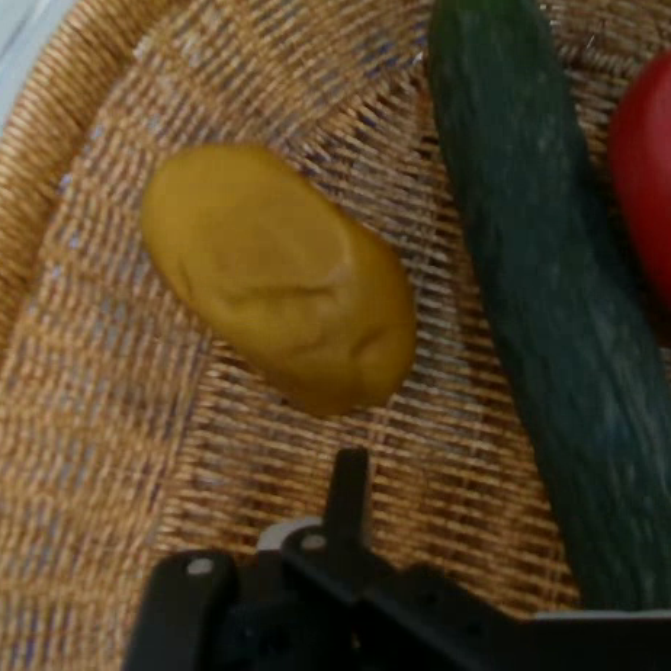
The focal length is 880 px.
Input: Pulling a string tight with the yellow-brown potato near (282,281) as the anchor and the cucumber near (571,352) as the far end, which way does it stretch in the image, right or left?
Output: Right
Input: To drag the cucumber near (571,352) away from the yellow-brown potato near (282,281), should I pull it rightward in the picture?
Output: Yes
